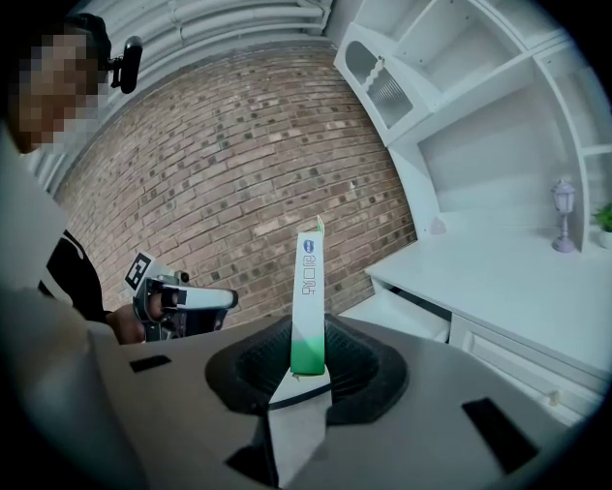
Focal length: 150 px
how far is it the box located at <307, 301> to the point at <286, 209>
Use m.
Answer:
0.598
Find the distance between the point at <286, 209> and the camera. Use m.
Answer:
0.658
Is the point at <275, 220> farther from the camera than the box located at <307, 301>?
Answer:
yes
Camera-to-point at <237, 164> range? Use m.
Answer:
0.603
